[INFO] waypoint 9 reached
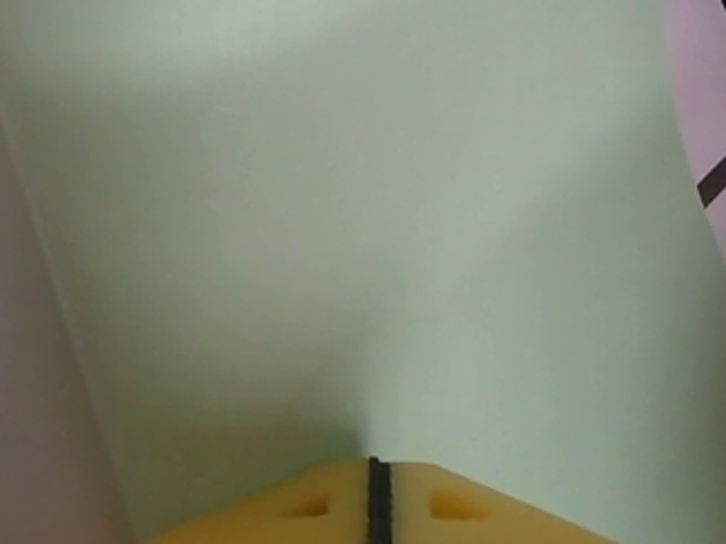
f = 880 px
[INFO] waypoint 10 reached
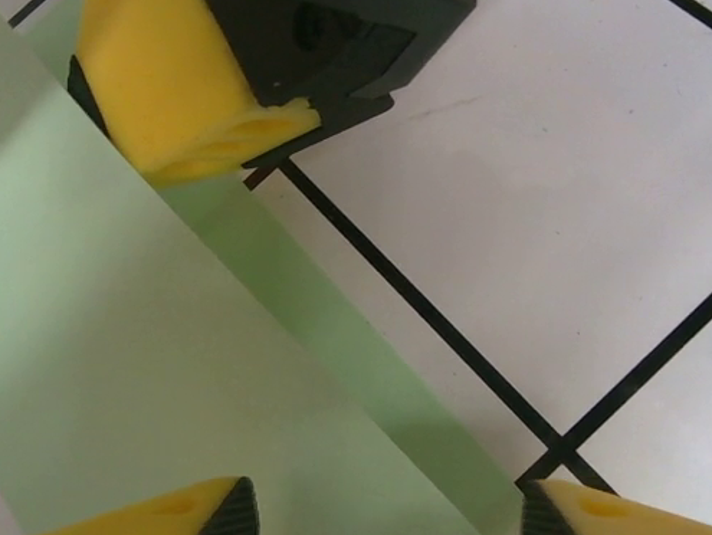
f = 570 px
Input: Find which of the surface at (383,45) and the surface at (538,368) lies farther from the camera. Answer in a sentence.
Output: As for the surface at (383,45) and the surface at (538,368), the farther away is the surface at (538,368).
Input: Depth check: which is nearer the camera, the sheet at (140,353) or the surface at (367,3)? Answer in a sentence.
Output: Of the sheet at (140,353) and the surface at (367,3), the camera is closer to the surface at (367,3).
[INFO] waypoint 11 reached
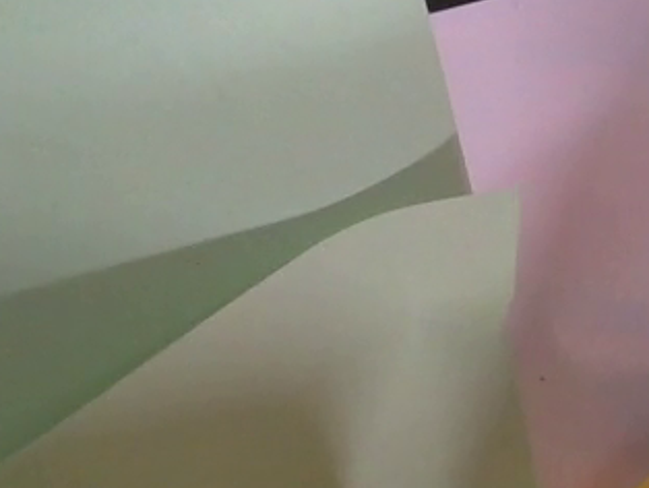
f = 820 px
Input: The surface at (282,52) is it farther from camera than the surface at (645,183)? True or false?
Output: False
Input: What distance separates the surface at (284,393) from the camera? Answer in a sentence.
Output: The surface at (284,393) lies at roughly 3.5 in from the camera.
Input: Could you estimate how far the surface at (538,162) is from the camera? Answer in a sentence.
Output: Along the camera's viewing axis, the surface at (538,162) is 4.4 in out.
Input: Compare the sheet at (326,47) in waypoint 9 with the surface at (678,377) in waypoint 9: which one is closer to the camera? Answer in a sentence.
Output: Of the two, the sheet at (326,47) in waypoint 9 and the surface at (678,377) in waypoint 9, the one nearest the camera is the sheet at (326,47) in waypoint 9.
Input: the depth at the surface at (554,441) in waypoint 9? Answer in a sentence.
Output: The z-distance from the camera to the surface at (554,441) in waypoint 9 is 4.5 in.
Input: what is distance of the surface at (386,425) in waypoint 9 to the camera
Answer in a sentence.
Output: The camera is separated from the surface at (386,425) in waypoint 9 by 4.0 in.
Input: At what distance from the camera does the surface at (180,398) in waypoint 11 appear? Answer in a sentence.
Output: The surface at (180,398) in waypoint 11 appears at a camera distance of 3.2 in.
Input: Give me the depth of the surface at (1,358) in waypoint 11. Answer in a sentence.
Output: The surface at (1,358) in waypoint 11 appears at a camera distance of 2.8 in.
